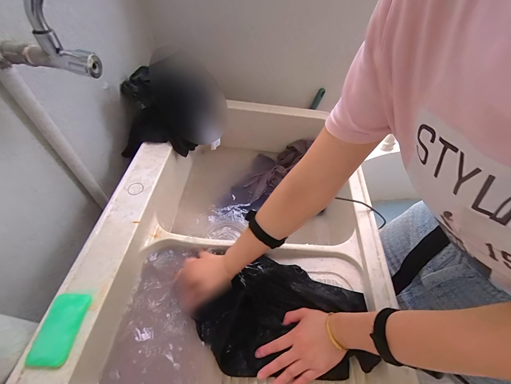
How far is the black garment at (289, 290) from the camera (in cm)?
45.8
